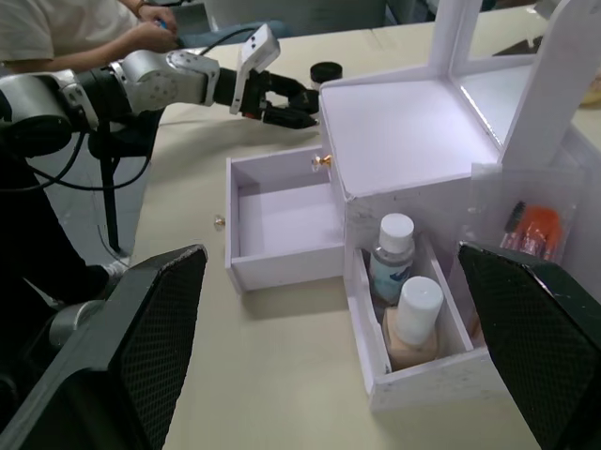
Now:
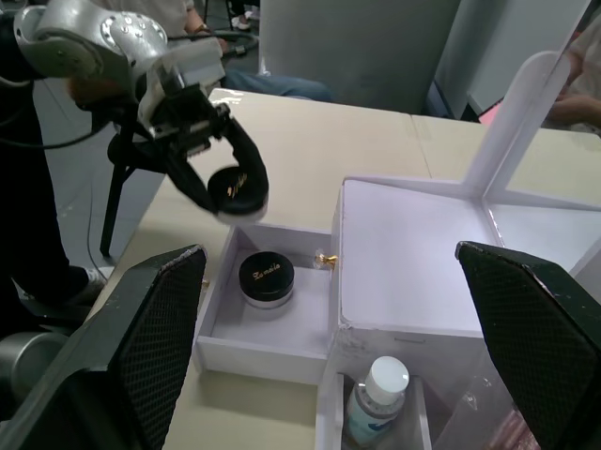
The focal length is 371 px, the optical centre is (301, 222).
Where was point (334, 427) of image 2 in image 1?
[362, 287]
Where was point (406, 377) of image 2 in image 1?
[411, 223]
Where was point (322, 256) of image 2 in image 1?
[318, 158]
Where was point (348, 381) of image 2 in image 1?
[366, 253]
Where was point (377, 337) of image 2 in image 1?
[380, 201]
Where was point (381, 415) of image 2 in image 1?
[399, 262]
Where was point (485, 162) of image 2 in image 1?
[443, 37]
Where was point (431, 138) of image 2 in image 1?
[395, 46]
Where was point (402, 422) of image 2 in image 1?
[419, 273]
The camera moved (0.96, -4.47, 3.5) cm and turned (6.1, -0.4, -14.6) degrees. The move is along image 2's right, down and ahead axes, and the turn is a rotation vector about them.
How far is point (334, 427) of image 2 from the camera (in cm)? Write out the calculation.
In image 1: (362, 287)
Lens distortion: small
Without the rotation = (362, 287) rotated by (-6.1, 0.4, 14.6) degrees = (342, 342)
Shift in y = 342 - 427 = -85 px
Pixels from centre = 342 - 222 = 120 px
Depth = (focal length * move down - pixels from centre * move ahead) / shift = (371 * (-4.47) - 120 * 3.5) / (-85) = (-1658.37 - 420) / (-85) = -2078.37 / (-85) = 24.5 cm
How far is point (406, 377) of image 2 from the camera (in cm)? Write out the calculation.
In image 1: (411, 223)
Lens distortion: small
Without the rotation = (411, 223) rotated by (-6.1, 0.4, 14.6) degrees = (406, 291)
Shift in y = 291 - 377 = -86 px
Pixels from centre = 291 - 222 = 69 px
Depth = (focal length * move down - pixels from centre * move ahead) / shift = (371 * (-4.47) - 69 * 3.5) / (-86) = (-1658.37 - 241.5) / (-86) = -1899.87 / (-86) = 22.1 cm
